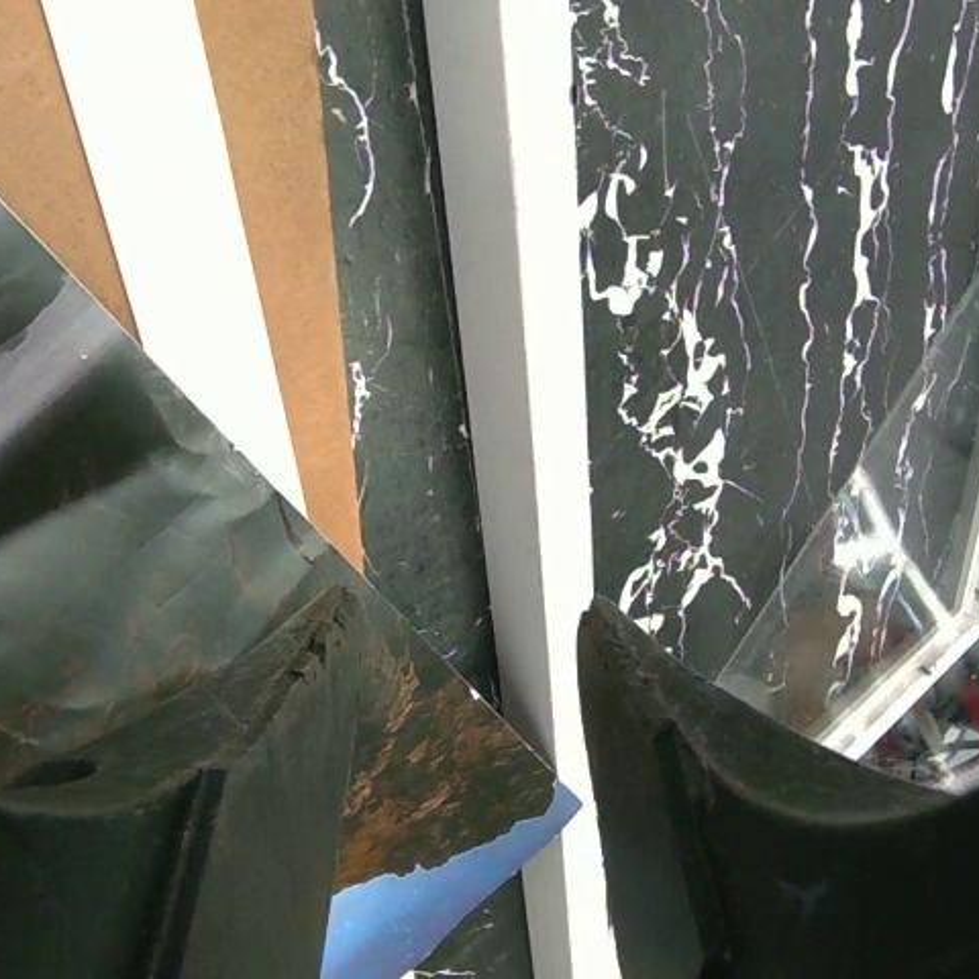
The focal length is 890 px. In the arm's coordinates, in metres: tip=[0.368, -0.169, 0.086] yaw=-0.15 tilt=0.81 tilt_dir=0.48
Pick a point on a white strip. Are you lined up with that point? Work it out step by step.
White strip: pixel (131, 60)
Spot straight below the gripper: (272, 481)
Error right in the picture: about -0.018 m
Error up in the picture: about 0.083 m
Picture right, in the arm's axes = (cos(yaw), sin(yaw)) = (cos(-0.15), sin(-0.15)) = (0.989, -0.149)
Picture up, in the arm's axes = (-sin(yaw), cos(yaw)) = (0.149, 0.989)
Move = error right * picture right + error up * picture up = -0.018 * (0.989, -0.149) + 0.083 * (0.149, 0.989) = (-0.005, 0.085) m
Target = tip + move = (0.368, -0.169) + (-0.005, 0.085) = (0.363, -0.084) m
Distance to move = sqrt((-0.005)^2 + 0.085^2) = 0.085 m
Lined up (within 0.02 m)? 0.085 >= 0.02, so no
